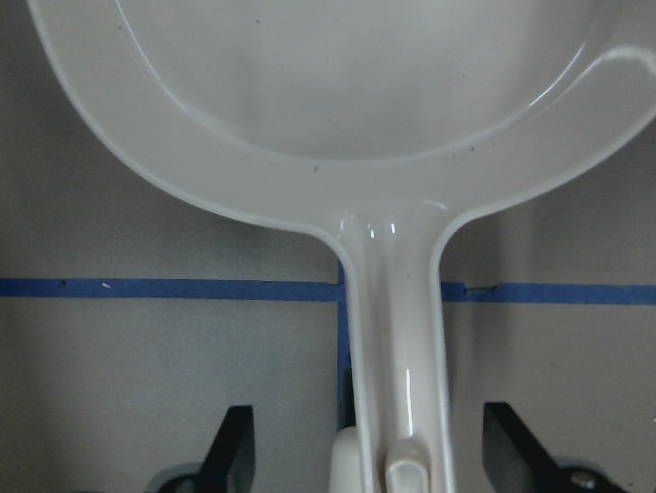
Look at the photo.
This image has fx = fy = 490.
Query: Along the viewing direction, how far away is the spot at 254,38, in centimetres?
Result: It's about 20.0 centimetres away.
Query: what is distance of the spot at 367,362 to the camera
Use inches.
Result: The depth is 6.3 inches.
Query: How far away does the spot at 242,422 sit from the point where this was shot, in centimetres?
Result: Close to 13.8 centimetres.
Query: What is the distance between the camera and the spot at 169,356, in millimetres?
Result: About 245 millimetres from the camera.
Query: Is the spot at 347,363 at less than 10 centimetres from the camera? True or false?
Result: false
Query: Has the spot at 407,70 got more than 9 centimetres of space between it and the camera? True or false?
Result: true
